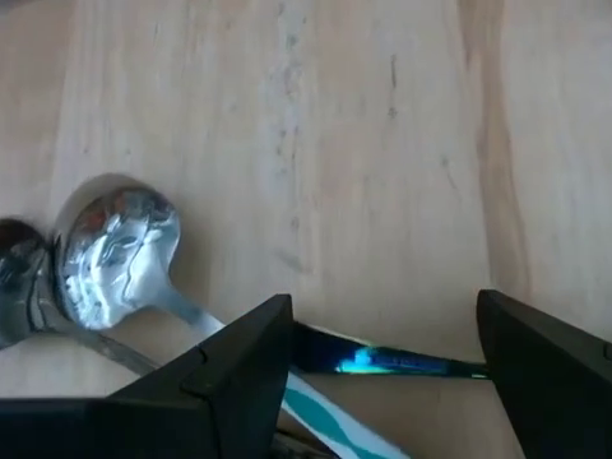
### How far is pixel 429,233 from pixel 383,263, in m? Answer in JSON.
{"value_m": 0.015}

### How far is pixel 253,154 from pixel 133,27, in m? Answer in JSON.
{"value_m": 0.068}

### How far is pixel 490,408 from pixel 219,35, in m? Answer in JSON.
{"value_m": 0.141}

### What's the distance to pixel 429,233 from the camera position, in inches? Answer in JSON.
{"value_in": 4.4}

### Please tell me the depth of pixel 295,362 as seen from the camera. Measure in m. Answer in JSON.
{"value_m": 0.108}

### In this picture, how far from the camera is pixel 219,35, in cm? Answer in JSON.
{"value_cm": 14.2}

